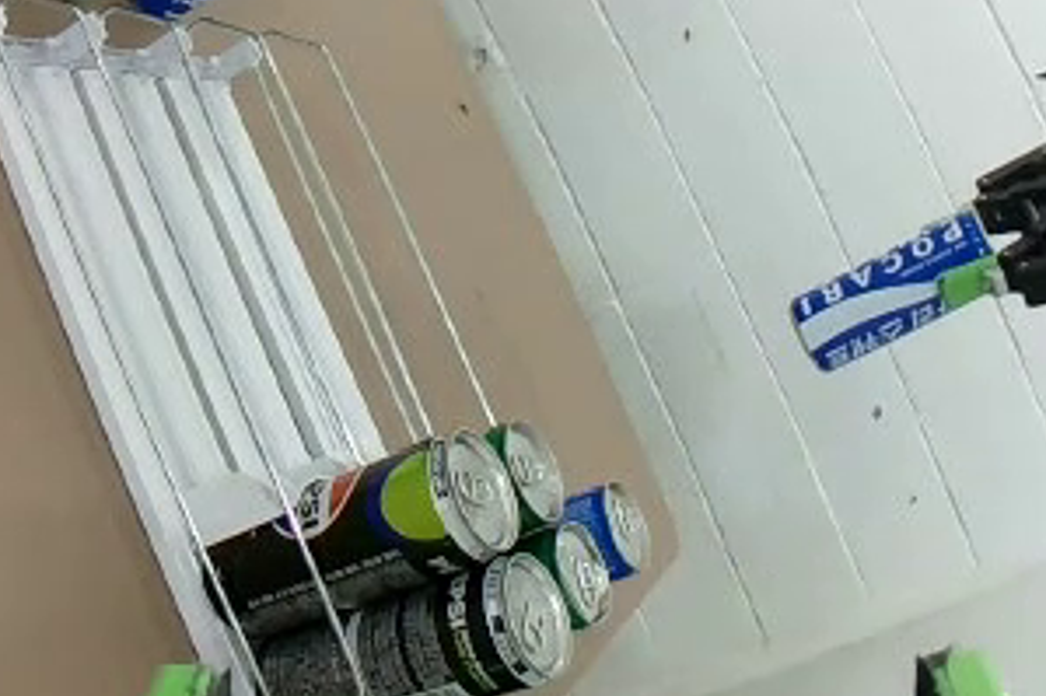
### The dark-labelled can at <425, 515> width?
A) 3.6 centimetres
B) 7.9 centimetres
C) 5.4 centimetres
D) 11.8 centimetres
C

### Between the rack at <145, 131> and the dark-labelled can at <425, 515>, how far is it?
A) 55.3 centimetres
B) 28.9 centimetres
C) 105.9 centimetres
B

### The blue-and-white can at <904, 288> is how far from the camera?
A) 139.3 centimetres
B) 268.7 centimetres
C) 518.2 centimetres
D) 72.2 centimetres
D

